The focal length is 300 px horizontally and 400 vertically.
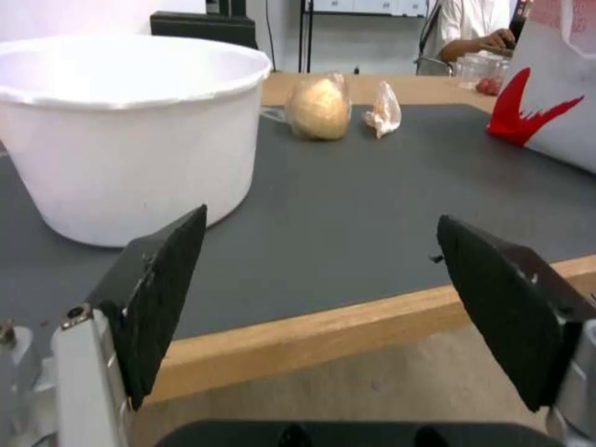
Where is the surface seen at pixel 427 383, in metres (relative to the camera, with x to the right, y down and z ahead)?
(0.459, 0.420, 1.058)

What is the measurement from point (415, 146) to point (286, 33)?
2767mm

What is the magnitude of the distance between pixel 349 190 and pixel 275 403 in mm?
822

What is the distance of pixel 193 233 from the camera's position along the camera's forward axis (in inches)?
4.49

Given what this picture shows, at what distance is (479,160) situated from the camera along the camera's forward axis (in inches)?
16.03

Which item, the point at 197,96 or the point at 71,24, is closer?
the point at 197,96

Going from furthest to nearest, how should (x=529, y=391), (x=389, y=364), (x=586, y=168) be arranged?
(x=389, y=364) → (x=586, y=168) → (x=529, y=391)

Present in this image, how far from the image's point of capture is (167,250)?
0.095 m

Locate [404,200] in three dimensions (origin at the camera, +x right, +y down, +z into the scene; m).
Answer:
(0.109, -0.018, 0.307)

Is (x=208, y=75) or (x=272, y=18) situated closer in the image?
(x=208, y=75)

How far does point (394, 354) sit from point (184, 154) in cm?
112.1

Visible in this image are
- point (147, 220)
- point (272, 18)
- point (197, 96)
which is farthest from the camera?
point (272, 18)

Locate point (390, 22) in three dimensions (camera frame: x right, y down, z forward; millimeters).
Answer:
(973, -1595, 3148)

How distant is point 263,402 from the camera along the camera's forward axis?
0.982 m

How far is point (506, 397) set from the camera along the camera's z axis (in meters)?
1.041

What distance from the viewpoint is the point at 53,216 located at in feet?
0.689

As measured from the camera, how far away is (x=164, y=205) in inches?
8.26

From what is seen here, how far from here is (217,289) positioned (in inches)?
7.92

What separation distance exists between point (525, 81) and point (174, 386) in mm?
527

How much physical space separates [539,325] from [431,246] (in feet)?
0.616

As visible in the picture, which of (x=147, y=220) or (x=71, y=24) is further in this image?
(x=71, y=24)

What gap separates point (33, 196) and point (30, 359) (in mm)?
188

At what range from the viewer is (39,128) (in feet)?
0.549
